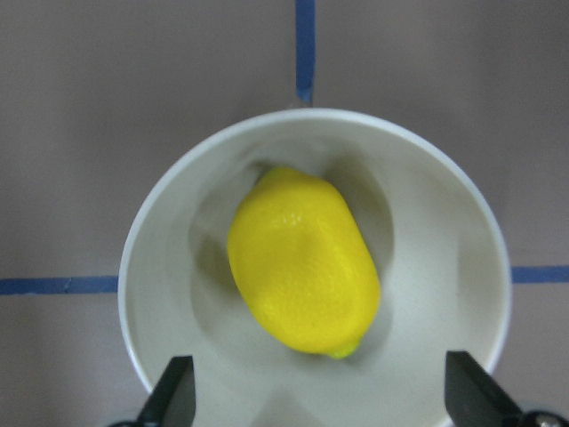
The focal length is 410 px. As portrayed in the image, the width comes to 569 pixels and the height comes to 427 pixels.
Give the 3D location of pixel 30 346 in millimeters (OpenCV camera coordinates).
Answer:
(-153, 79, 246)

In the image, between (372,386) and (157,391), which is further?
(372,386)

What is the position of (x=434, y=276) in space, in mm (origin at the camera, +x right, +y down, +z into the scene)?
(72, 31, 202)

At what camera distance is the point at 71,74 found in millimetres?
217

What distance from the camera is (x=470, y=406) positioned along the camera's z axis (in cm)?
12.4

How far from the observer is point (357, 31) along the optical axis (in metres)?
0.21

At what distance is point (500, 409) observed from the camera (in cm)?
10.9

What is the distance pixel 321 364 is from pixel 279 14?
18.7 cm

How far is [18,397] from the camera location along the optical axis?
25.2cm

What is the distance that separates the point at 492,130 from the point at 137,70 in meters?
0.19

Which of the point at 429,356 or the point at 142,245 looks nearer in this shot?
the point at 142,245

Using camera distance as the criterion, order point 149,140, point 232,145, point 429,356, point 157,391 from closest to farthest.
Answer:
point 157,391
point 232,145
point 429,356
point 149,140

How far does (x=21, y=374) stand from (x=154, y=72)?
7.76 inches

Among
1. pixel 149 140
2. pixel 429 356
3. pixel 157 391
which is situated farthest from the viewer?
pixel 149 140

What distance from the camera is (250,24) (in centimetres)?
20.9

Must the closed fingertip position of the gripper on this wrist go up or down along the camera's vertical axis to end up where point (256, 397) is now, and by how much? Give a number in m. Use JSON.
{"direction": "down", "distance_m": 0.036}

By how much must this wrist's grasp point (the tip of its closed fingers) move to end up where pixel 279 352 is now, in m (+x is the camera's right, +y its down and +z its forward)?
(-0.016, 0.021, 0.074)

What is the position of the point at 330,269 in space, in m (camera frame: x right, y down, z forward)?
(0.019, 0.024, 0.178)

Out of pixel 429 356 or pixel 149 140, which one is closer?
pixel 429 356

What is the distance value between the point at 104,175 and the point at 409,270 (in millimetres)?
172

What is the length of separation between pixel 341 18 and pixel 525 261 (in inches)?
6.43

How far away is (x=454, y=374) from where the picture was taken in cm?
13.6

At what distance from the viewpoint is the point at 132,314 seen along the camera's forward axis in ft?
0.58

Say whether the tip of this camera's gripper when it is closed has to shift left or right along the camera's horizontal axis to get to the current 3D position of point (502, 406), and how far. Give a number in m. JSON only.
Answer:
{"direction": "right", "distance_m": 0.046}

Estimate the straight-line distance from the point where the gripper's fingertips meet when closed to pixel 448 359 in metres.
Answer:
0.05

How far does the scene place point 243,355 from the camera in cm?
22.4

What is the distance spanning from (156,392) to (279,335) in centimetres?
7.8
